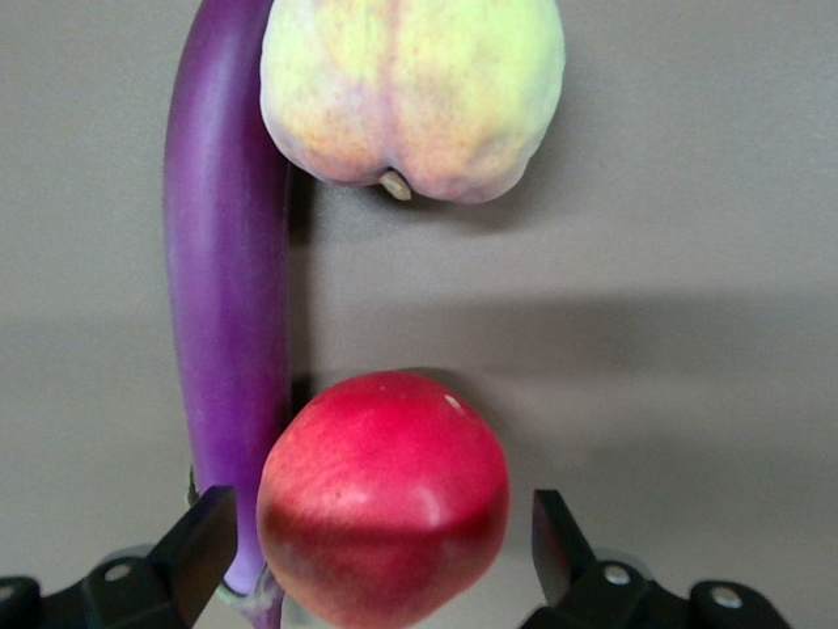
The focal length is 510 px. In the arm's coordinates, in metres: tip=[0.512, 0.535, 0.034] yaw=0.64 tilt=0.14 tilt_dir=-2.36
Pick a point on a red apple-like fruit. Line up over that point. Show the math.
Red apple-like fruit: at (382, 511)
Where the gripper would land: (389, 501)
Gap right in the image ≈ 0.004 m
Gap up in the image ≈ 0.010 m
Image right, in the arm's axes = (cos(yaw), sin(yaw)) = (cos(0.64), sin(0.64)) = (0.802, 0.597)
Image up, in the arm's axes = (-sin(yaw), cos(yaw)) = (-0.597, 0.802)
Move = gap right · image right + gap up · image up = 0.004 · (0.802, 0.597) + 0.010 · (-0.597, 0.802) = (-0.003, 0.010) m
Target = tip + move = (0.512, 0.535) + (-0.003, 0.010) = (0.509, 0.545) m
Length of the move = √((-0.003)² + 0.010²) = 0.010 m
Lined up to begin with (within 0.02 m)? 0.010 < 0.02, so yes
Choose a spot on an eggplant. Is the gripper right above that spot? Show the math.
Eggplant: at (225, 169)
Where the gripper would land: (389, 501)
Gap right in the image ≈ -0.047 m
Gap up in the image ≈ 0.105 m
Image right, in the arm's axes = (cos(yaw), sin(yaw)) = (cos(0.64), sin(0.64)) = (0.802, 0.597)
Image up, in the arm's axes = (-sin(yaw), cos(yaw)) = (-0.597, 0.802)
Move = gap right · image right + gap up · image up = -0.047 · (0.802, 0.597) + 0.105 · (-0.597, 0.802) = (-0.100, 0.056) m
Target = tip + move = (0.512, 0.535) + (-0.100, 0.056) = (0.412, 0.591) m
Length of the move = √((-0.100)² + 0.056²) = 0.115 m
Lined up (within 0.02 m)? 0.115 ≥ 0.02, so no
